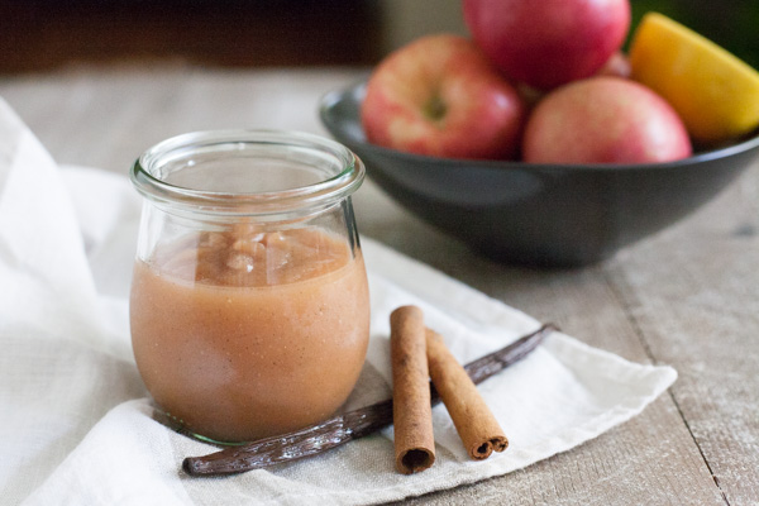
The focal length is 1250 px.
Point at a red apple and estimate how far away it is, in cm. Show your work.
Location: (604, 125)
Endpoints: (526, 125), (684, 127)
Apparent span = √((684 − 526)² + (127 − 125)²) = 158 px
Real span ≈ 6.2 cm
Distance = focal length × real span ÷ apparent span = 1250 × 6.2 ÷ 158 = 49.1 cm
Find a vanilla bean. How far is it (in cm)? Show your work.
Location: (342, 421)
Endpoints: (190, 475), (554, 328)
Apparent span = √((554 − 190)² + (475 − 328)²) = 393 px
Real span ≈ 11.9 cm
Distance = focal length × real span ÷ apparent span = 1250 × 11.9 ÷ 393 = 37.8 cm
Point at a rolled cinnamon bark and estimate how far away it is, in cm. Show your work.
Location: (410, 391)
Endpoints: (406, 306), (415, 472)
Apparent span = √((415 − 406)² + (472 − 306)²) = 166 px
Real span ≈ 5.2 cm
Distance = focal length × real span ÷ apparent span = 1250 × 5.2 ÷ 166 = 39.2 cm
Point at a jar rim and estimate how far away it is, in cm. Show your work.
Location: (247, 200)
Endpoints: (130, 175), (363, 175)
Apparent span = 363 − 130 = 233 px
Real span ≈ 6.9 cm
Distance = focal length × real span ÷ apparent span = 1250 × 6.9 ÷ 233 = 37.0 cm
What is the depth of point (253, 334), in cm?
36.6
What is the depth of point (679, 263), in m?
0.536
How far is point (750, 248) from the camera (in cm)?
55.2
